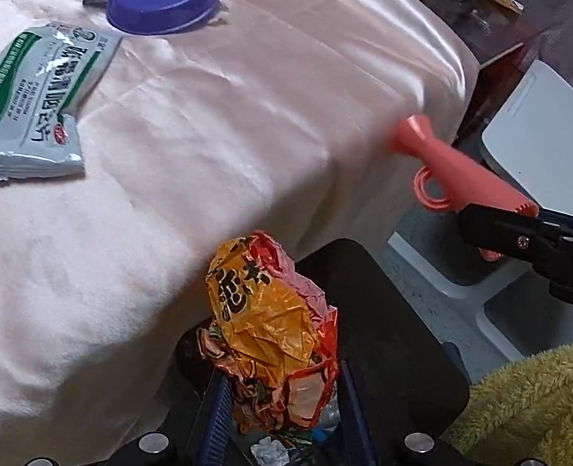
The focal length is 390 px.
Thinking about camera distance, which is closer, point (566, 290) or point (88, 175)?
point (566, 290)

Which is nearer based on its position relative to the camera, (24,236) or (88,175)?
(24,236)

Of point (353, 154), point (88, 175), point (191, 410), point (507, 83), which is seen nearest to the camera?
point (191, 410)

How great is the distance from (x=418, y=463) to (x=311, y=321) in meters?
0.049

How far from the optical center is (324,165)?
0.184 meters

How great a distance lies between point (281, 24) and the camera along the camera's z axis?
242mm

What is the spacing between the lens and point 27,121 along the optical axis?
0.141 meters

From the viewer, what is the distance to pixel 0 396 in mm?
97

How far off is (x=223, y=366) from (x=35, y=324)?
0.233ft

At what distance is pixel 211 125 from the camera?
17.7cm

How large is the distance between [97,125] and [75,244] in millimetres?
65

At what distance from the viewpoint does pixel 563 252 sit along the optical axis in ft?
0.323

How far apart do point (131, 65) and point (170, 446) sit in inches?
7.68

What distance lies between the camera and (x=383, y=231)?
0.392m

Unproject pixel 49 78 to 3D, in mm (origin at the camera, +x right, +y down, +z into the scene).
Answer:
(-117, -80, 156)

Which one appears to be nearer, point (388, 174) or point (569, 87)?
point (388, 174)

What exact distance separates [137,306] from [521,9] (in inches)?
29.41

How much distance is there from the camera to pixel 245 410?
0.104m

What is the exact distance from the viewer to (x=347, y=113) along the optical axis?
203mm

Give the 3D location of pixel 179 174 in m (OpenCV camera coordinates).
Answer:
(-0.045, -0.025, 0.159)

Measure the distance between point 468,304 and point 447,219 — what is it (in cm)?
18.6

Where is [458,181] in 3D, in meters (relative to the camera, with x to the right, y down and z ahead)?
(0.088, -0.028, 0.184)

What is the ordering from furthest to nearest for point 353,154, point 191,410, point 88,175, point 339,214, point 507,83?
point 507,83
point 339,214
point 353,154
point 88,175
point 191,410
